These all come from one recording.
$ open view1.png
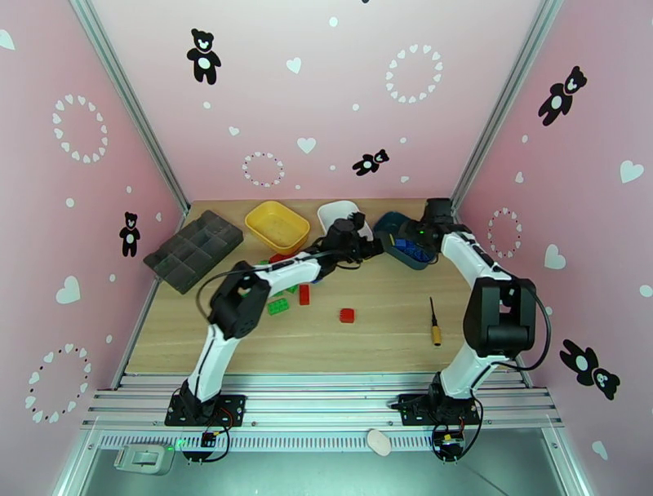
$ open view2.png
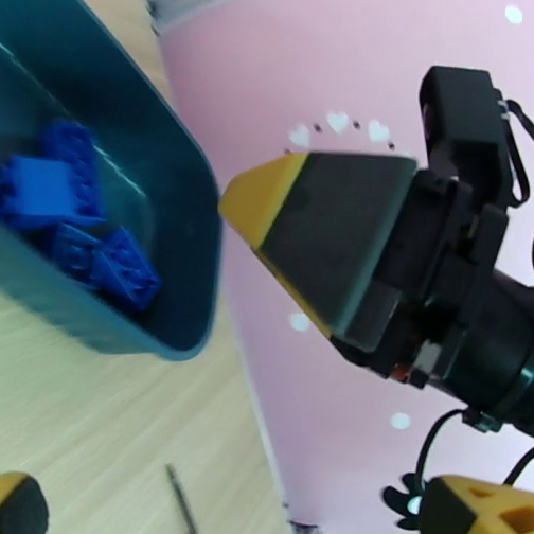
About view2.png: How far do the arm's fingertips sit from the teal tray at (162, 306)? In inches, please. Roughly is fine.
9 in
